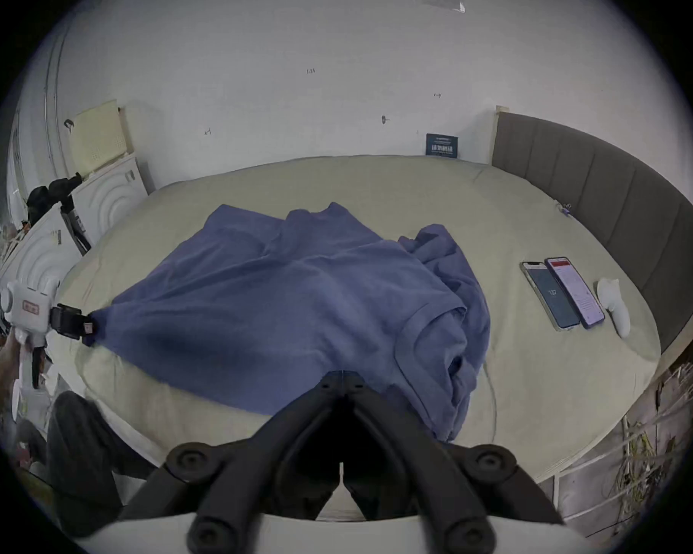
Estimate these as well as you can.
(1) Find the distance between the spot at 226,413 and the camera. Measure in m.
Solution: 0.165 m
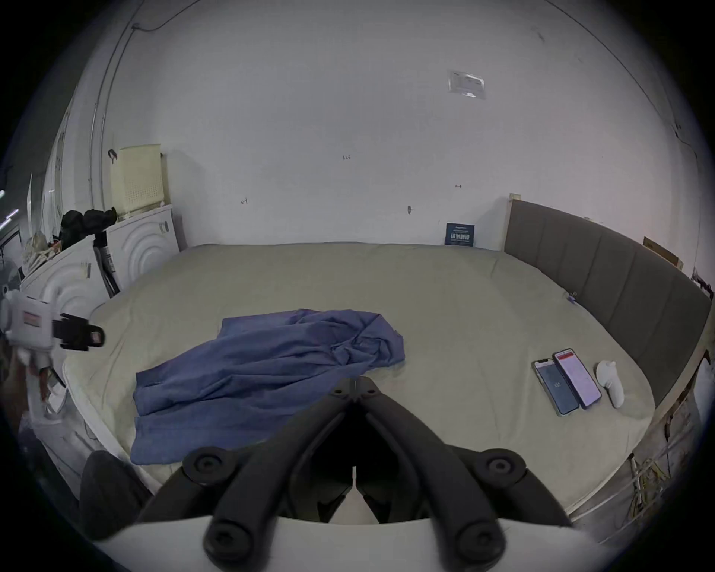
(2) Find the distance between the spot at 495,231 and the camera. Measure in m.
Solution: 1.079 m
